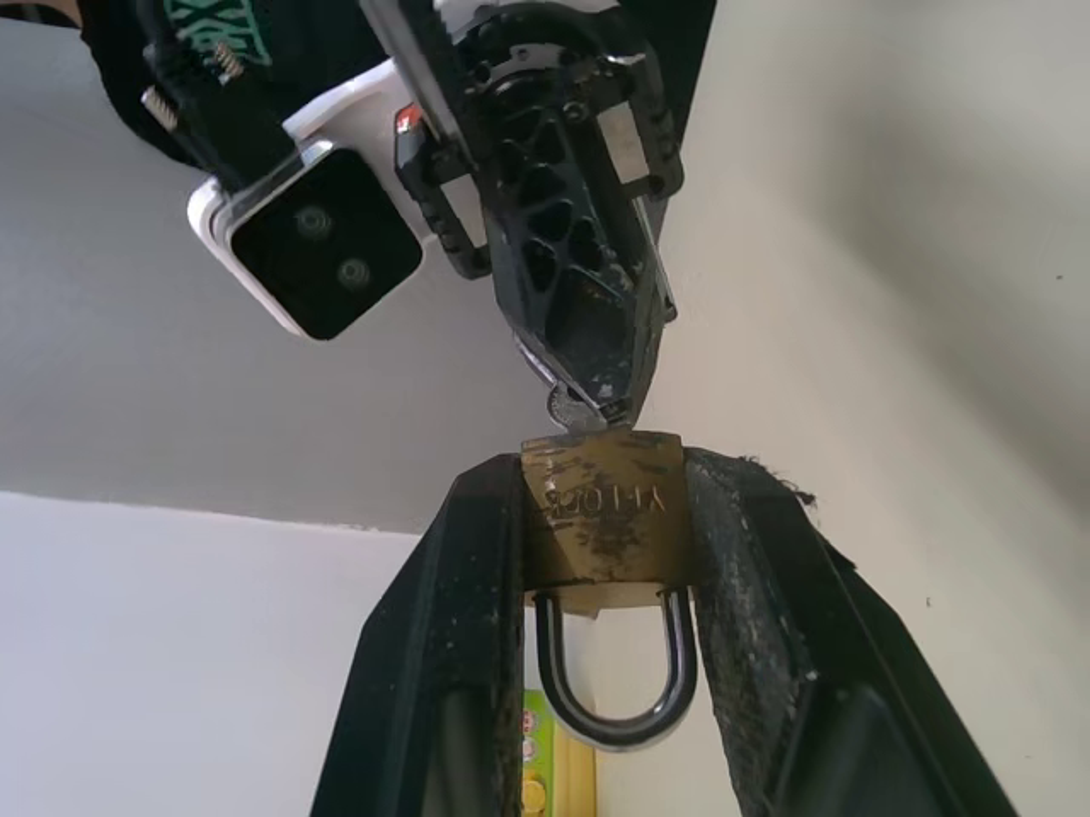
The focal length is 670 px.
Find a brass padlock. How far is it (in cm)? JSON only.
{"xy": [607, 519], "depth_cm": 8.9}
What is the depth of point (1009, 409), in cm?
18.1
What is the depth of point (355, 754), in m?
0.056
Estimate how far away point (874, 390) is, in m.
0.244
